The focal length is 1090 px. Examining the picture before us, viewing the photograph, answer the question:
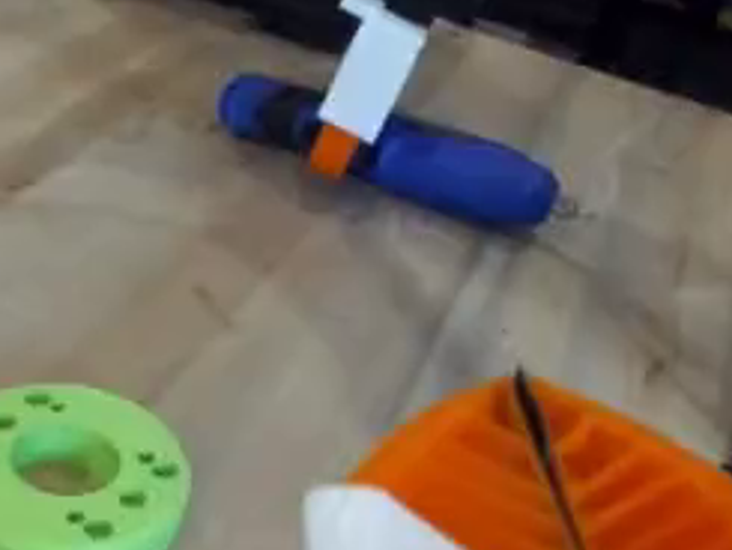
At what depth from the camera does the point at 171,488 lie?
0.360m

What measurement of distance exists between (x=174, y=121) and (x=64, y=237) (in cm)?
15.5

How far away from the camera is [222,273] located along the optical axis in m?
0.513

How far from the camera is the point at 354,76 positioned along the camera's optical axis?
0.569 m

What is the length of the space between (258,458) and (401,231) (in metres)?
0.212

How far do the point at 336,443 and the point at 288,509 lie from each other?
0.046 metres

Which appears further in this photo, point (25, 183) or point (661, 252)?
point (661, 252)

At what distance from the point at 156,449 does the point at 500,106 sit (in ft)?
1.557

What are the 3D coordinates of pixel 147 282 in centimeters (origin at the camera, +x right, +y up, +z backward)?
(-10.0, -0.3, -49.3)

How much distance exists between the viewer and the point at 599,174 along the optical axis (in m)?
0.725

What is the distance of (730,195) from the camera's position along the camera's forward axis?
751 millimetres

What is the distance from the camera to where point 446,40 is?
869mm

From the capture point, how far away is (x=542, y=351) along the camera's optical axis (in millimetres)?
528

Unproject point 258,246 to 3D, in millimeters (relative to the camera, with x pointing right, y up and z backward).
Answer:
(-54, 14, -542)

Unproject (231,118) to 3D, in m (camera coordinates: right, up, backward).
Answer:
(-0.078, 0.090, -0.629)

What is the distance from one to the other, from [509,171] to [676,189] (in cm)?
18.0

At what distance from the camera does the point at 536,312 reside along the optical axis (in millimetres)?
556

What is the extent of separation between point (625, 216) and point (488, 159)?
119 mm

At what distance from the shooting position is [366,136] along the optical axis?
0.578 m
